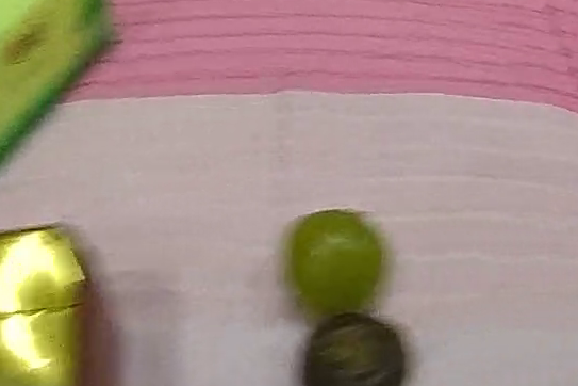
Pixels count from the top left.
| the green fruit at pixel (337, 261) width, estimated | 0.034 m |
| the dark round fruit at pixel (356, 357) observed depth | 0.204 m |
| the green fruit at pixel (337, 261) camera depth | 0.218 m |
